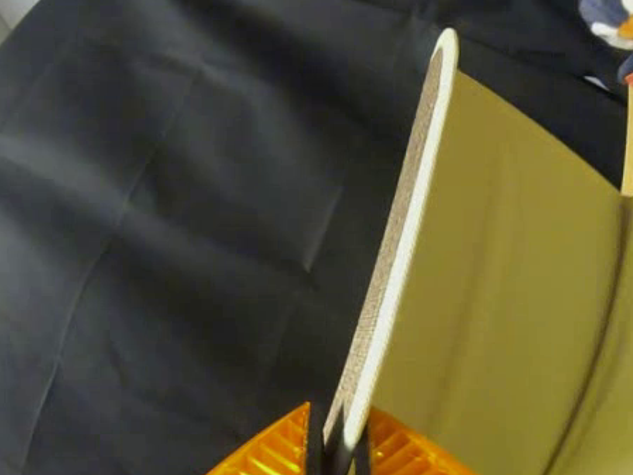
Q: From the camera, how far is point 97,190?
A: About 83.9 centimetres from the camera.
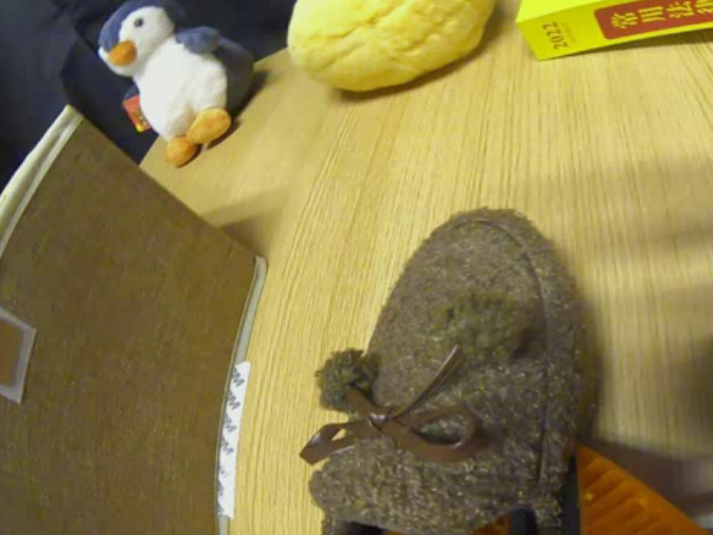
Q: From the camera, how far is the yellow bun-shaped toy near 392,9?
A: About 27.4 centimetres from the camera.
